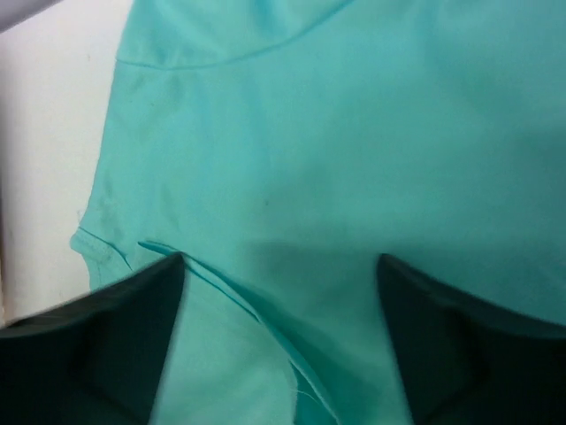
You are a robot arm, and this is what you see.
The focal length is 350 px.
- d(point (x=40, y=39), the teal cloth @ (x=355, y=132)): 0.28 m
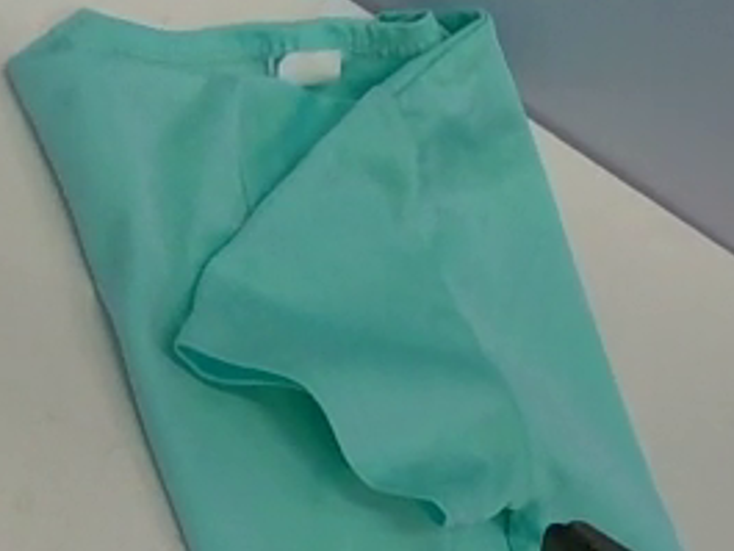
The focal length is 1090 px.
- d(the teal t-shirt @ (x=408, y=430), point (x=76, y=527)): 0.14 m
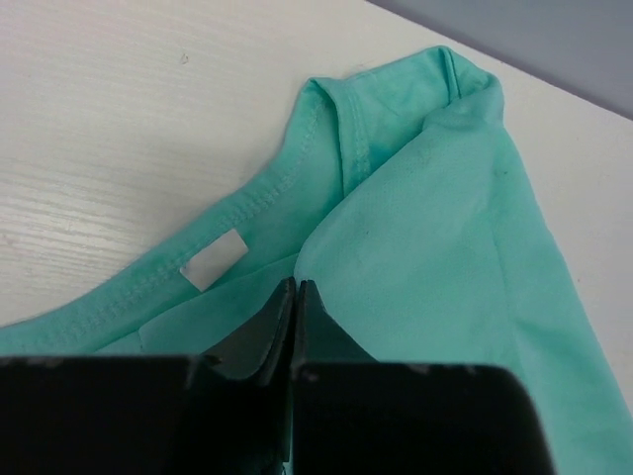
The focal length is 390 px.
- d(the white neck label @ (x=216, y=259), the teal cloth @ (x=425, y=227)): 0.10 m
